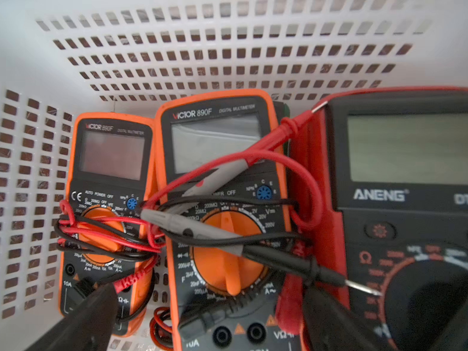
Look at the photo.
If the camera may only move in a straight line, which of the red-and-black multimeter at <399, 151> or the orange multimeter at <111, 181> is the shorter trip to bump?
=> The red-and-black multimeter.
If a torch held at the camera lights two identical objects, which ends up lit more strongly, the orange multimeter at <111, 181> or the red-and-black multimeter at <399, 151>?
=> The red-and-black multimeter.
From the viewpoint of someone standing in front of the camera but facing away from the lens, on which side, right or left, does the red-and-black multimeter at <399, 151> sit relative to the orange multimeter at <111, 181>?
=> Right.
